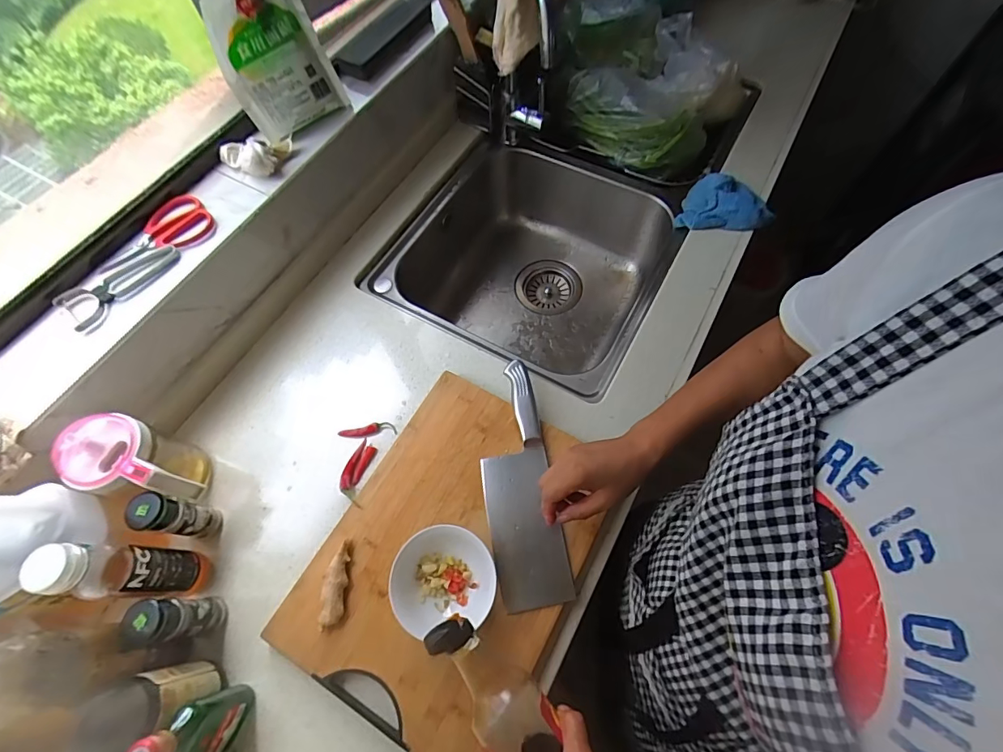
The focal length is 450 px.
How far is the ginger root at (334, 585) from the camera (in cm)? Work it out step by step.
Endpoints: (342, 541), (329, 629)
Actual size ≈ 9.9 cm
Size in pixels = √((342 − 329)² + (629 − 541)²) = 89 px
Distance = focal length × actual size / size in pixels = 450 × 9.9 / 89 = 50.1 cm
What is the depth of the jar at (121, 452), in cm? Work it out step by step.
Endpoints: (50, 448), (211, 462)
Actual size ≈ 18.6 cm
Size in pixels = √((211 − 50)² + (462 − 448)²) = 162 px
Distance = focal length × actual size / size in pixels = 450 × 18.6 / 162 = 51.7 cm
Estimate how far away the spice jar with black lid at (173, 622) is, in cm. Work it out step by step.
Endpoints: (119, 628), (227, 608)
Actual size ≈ 11.5 cm
Size in pixels = √((227 − 119)² + (628 − 608)²) = 110 px
Distance = focal length × actual size / size in pixels = 450 × 11.5 / 110 = 47.0 cm
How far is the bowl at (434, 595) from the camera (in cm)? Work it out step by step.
Endpoints: (421, 530), (421, 641)
Actual size ≈ 12.0 cm
Size in pixels = 641 − 530 = 111 px
Distance = focal length × actual size / size in pixels = 450 × 12.0 / 111 = 48.6 cm
